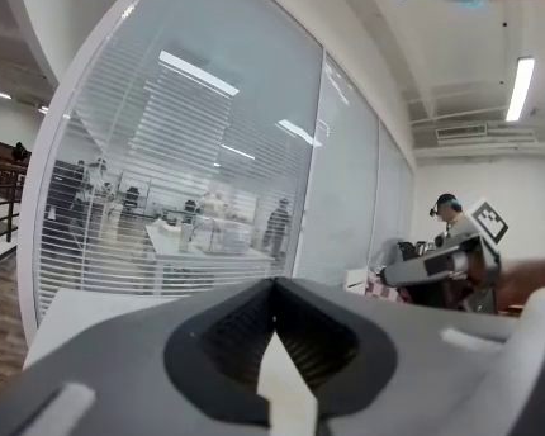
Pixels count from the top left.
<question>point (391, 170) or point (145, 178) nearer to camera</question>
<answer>Point (145, 178)</answer>
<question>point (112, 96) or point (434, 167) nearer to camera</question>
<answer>Point (112, 96)</answer>
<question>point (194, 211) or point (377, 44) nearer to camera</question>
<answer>Point (194, 211)</answer>
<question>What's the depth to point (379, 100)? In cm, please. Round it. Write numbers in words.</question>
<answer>One hundred seventy centimetres</answer>
